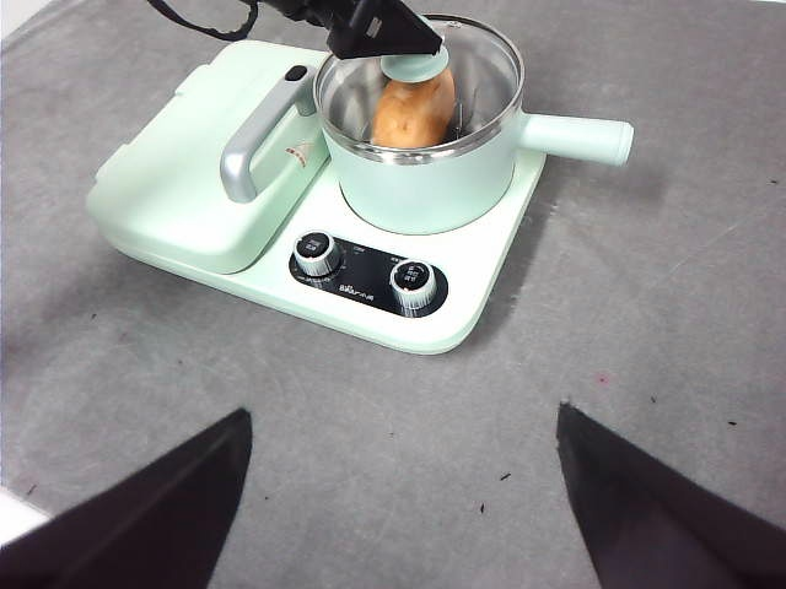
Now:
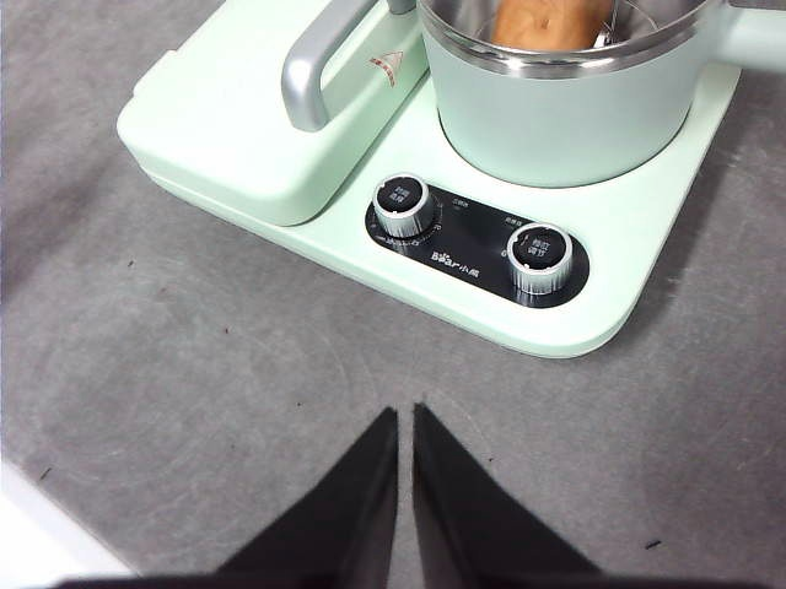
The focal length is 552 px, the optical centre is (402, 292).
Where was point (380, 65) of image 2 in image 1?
[293, 153]
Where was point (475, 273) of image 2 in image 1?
[371, 297]
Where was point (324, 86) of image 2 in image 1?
[253, 169]
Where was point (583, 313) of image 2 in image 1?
[446, 318]
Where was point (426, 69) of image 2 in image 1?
[328, 155]
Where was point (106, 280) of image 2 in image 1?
[72, 330]
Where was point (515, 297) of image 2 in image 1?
[400, 312]
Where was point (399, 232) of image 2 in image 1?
[315, 272]
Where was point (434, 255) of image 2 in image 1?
[341, 287]
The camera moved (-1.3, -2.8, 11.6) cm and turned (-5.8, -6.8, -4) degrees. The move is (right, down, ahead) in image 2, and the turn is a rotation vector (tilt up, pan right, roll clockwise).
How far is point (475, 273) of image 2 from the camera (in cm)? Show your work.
In image 1: (371, 297)
Lens distortion: small
With the camera's turn undone = (371, 297) rotated by (5.8, 6.8, 4) degrees = (438, 241)
Shift in x = 438 - 475 = -37 px
Pixels from centre = 438 - 402 = 36 px
Depth = (focal length * move right - pixels from centre * move ahead) / shift = (552 * (-1.3) - 36 * 11.6) / (-37) = (-717.6 - 417.6) / (-37) = -1135.2 / (-37) = 30.7 cm
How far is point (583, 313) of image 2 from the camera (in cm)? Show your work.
In image 1: (446, 318)
Lens distortion: small
With the camera's turn undone = (446, 318) rotated by (5.8, 6.8, 4) degrees = (513, 267)
Shift in x = 513 - 583 = -70 px
Pixels from centre = 513 - 402 = 111 px
Depth = (focal length * move right - pixels from centre * move ahead) / shift = (552 * (-1.3) - 111 * 11.6) / (-70) = (-717.6 - 1287.6) / (-70) = -2005.2 / (-70) = 28.6 cm
